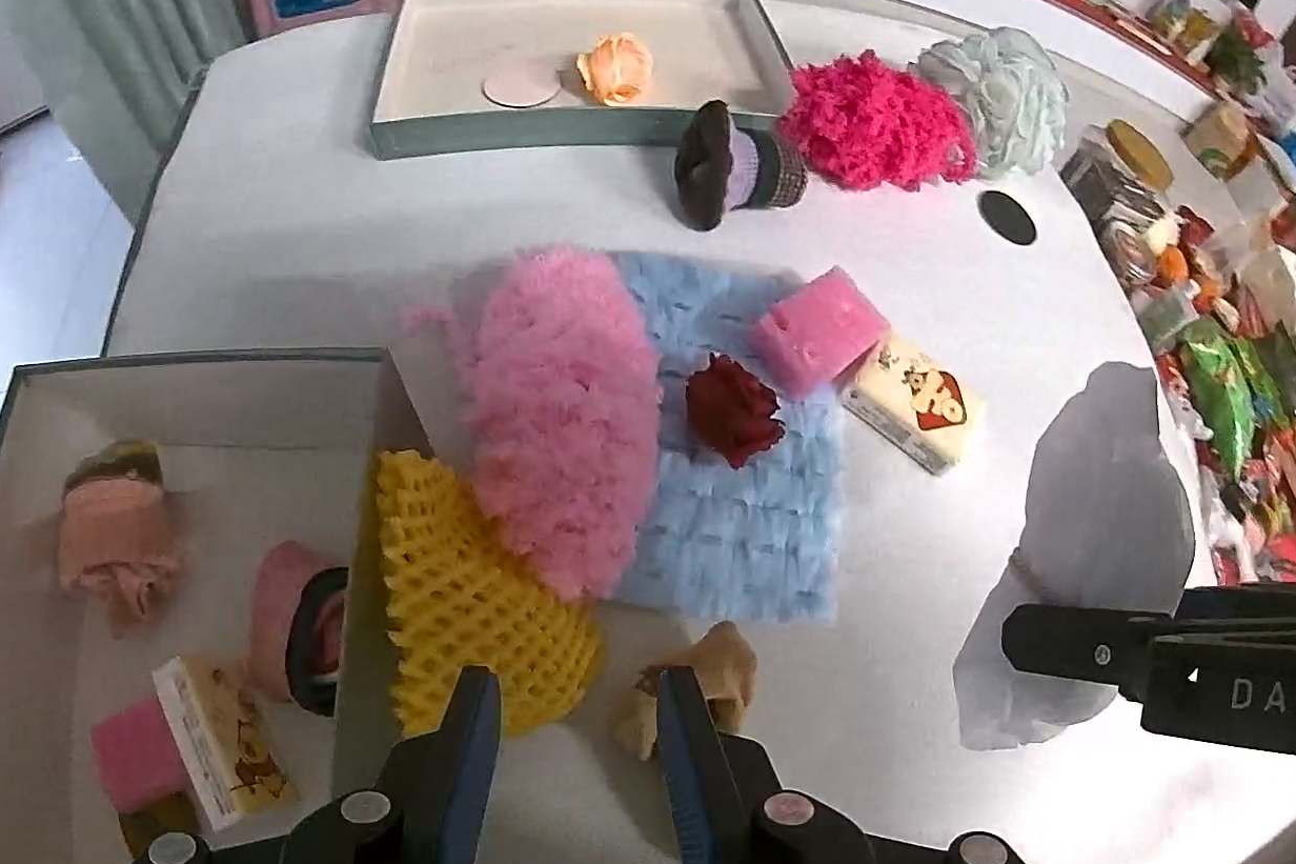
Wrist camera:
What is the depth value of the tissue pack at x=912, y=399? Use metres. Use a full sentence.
In this image, the depth of the tissue pack at x=912, y=399 is roughly 0.306 m.
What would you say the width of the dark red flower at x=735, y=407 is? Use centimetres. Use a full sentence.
Side to side, the width of the dark red flower at x=735, y=407 is about 4.9 cm.
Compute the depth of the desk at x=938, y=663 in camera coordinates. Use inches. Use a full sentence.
From where the picture was taken, the desk at x=938, y=663 is about 11.4 in away.
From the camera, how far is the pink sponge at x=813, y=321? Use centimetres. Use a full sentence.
The pink sponge at x=813, y=321 has a depth from the camera of 30.7 cm.
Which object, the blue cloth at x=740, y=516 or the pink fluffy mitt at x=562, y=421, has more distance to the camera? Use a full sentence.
Looking at the blue cloth at x=740, y=516 and the pink fluffy mitt at x=562, y=421, the one further back is the blue cloth.
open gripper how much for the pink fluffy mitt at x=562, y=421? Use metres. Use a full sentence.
For the pink fluffy mitt at x=562, y=421, the width is 0.079 m.
